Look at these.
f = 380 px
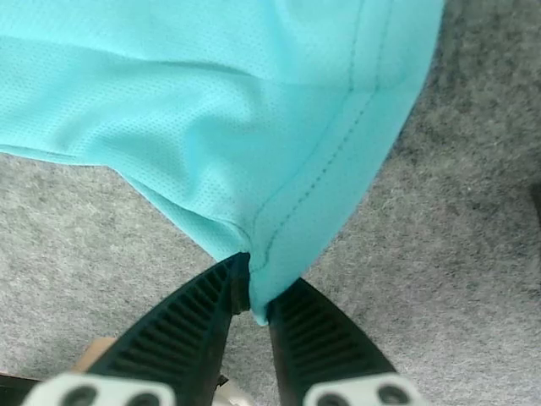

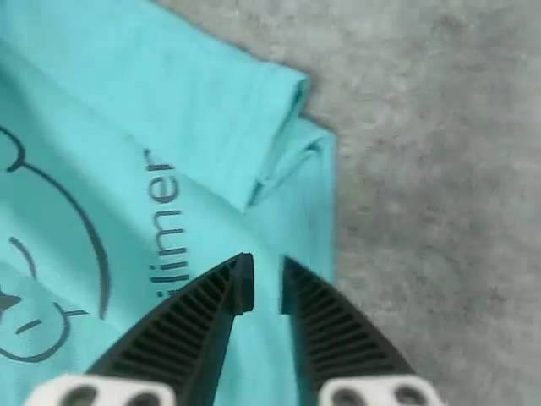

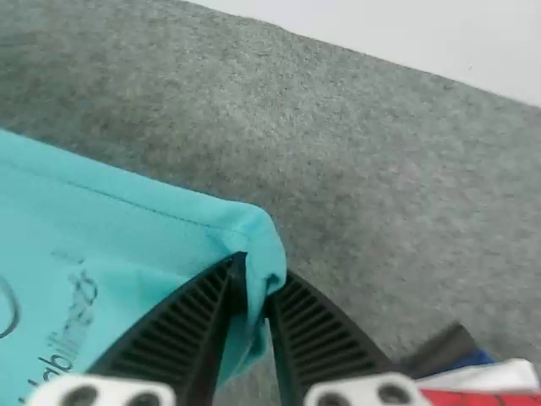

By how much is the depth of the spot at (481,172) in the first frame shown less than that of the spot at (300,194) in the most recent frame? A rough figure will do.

7 inches.

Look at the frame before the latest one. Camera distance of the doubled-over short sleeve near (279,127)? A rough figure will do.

6 inches.

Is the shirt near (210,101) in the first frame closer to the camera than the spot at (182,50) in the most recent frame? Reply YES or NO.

YES.

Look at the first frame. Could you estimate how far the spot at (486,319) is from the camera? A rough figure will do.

7 inches.

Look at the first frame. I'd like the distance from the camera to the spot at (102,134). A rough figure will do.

5 inches.

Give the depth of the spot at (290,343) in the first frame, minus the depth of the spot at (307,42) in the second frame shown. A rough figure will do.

-3 inches.

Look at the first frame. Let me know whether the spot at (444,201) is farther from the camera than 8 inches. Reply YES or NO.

NO.

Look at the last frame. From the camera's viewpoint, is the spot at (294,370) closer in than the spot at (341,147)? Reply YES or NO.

YES.

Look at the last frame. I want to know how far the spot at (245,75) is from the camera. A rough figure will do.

14 inches.

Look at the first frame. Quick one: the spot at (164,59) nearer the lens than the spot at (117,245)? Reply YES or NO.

YES.

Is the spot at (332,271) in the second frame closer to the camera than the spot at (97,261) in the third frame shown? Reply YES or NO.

NO.

